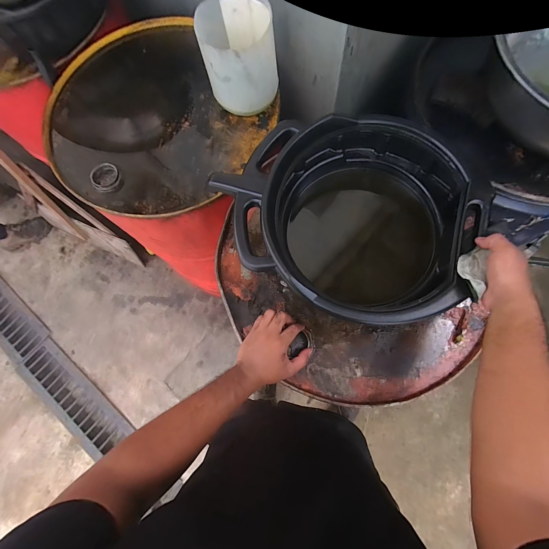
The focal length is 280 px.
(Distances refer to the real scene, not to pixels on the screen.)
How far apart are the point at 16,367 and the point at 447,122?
2.155 metres

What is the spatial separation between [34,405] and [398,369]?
1.800 m

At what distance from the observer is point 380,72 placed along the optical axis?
0.832 meters

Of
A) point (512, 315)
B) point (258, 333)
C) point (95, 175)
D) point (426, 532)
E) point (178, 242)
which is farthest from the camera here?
point (426, 532)

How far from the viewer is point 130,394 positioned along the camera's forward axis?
4.606ft

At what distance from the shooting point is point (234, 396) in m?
0.442

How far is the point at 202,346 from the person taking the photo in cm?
143.6

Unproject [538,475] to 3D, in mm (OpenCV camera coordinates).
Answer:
(261, 199, 258)

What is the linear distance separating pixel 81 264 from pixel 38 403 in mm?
754

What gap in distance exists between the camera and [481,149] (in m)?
0.692

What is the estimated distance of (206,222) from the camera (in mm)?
710

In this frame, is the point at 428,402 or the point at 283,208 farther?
the point at 428,402

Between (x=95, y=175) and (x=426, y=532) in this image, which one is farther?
(x=426, y=532)

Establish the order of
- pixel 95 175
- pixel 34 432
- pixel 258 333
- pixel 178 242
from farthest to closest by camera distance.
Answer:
pixel 34 432 → pixel 178 242 → pixel 95 175 → pixel 258 333

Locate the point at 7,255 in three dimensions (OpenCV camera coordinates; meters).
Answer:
(-1.601, -0.101, 1.765)

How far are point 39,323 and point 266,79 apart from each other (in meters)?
1.719

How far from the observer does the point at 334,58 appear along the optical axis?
663mm

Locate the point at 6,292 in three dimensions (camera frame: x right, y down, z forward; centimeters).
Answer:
(-153.0, 11.7, 166.5)

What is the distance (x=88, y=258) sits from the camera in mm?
1686

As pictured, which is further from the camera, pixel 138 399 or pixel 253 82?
pixel 138 399

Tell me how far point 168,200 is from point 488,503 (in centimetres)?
74.3

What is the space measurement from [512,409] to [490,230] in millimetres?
271

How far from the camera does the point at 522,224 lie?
672 mm
